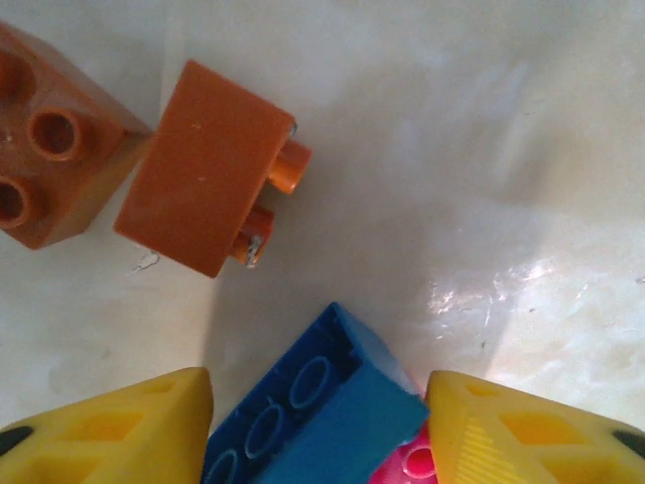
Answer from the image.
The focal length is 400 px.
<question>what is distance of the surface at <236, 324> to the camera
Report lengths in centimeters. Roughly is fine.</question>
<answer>11 centimeters</answer>
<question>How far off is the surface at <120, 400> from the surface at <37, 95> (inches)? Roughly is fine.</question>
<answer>2 inches</answer>
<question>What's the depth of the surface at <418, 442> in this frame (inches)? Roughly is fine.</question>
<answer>4 inches</answer>
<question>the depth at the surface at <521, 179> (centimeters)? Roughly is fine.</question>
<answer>10 centimeters</answer>
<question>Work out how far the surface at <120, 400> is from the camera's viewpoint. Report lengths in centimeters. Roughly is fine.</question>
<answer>7 centimeters</answer>
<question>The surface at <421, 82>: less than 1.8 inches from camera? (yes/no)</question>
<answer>No</answer>
